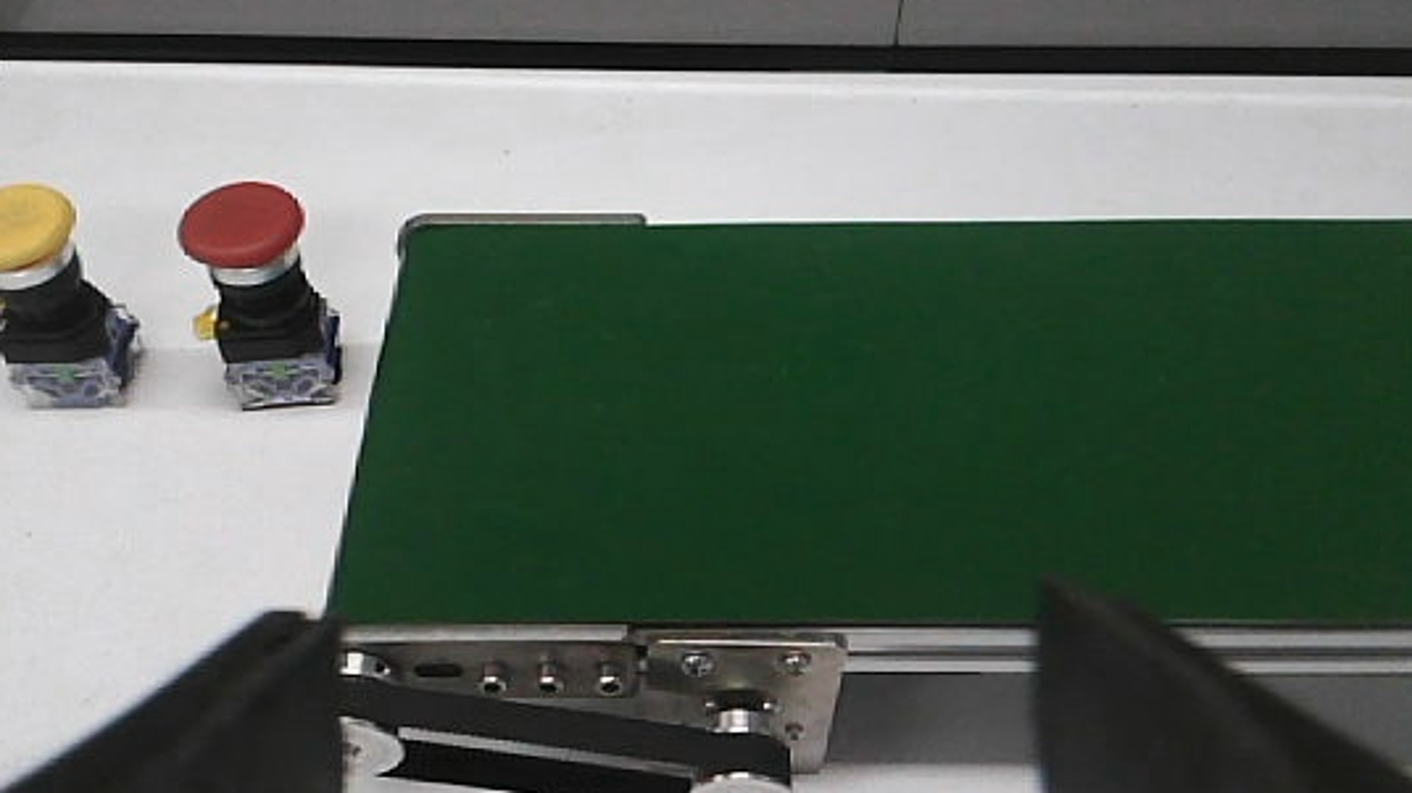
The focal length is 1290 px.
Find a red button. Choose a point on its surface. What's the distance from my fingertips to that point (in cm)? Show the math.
Where the fingertips would meet: pixel (683, 761), depth ~ 11.6 cm
Red button: pixel (238, 227), depth ~ 41.1 cm
Ahead = object depth - fingertip depth = 41.1 - 11.6 = 29.5 cm
Right of the fingertips ~ -14.1 cm
Down from the fingertips ~ -8.5 cm
Distance = sqrt(ahead**2 + right**2 + down**2) = sqrt(29.5**2 + (-14.1)**2 + (-8.5)**2) = 33.8 cm
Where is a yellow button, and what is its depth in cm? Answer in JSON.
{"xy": [9, 227], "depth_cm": 41.0}
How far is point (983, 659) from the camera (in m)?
0.33
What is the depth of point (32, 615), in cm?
40.3
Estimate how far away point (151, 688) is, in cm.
38.6
